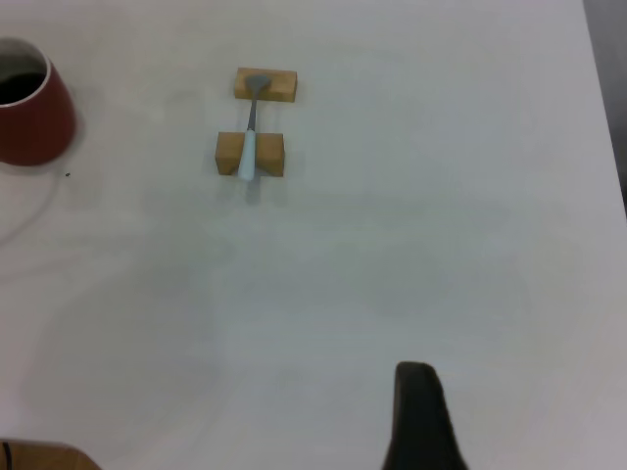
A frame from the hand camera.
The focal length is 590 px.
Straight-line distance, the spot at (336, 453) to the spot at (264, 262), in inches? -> Straight line: 6.5 in.
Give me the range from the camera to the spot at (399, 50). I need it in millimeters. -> 628 mm, roughly.
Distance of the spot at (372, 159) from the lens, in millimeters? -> Roughly 562 mm from the viewpoint.
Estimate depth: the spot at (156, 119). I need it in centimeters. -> It's roughly 58.0 cm from the lens.
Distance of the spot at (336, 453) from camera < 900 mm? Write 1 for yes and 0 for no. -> 1
